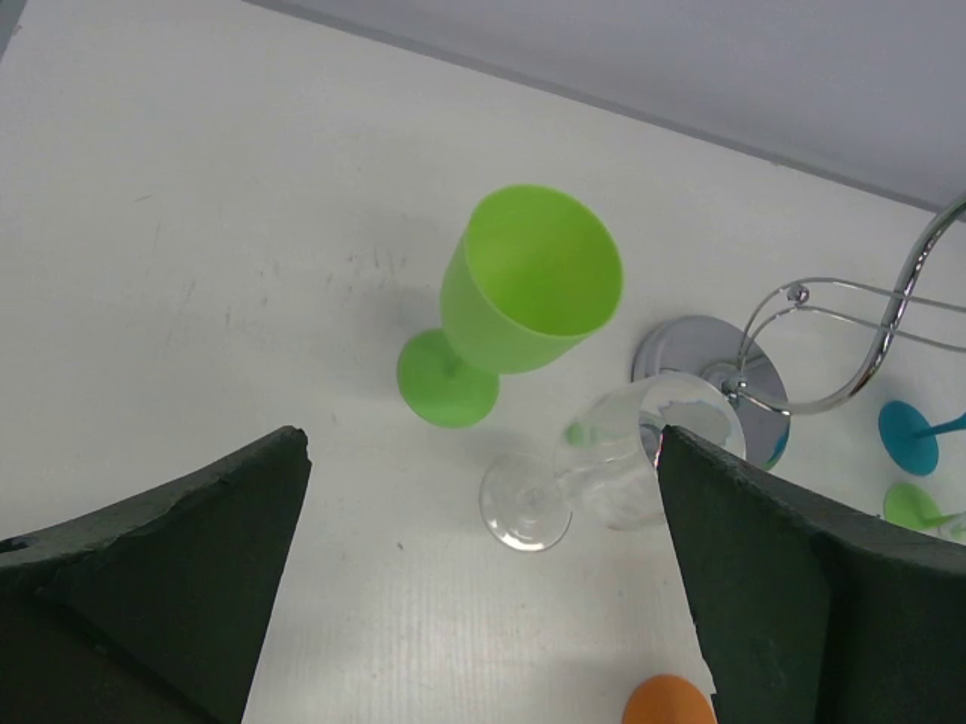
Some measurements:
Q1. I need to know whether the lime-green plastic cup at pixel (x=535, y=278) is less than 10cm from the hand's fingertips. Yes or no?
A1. No.

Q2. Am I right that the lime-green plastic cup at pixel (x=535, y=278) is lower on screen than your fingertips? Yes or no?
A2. No.

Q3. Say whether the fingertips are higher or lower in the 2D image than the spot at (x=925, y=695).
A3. Higher.

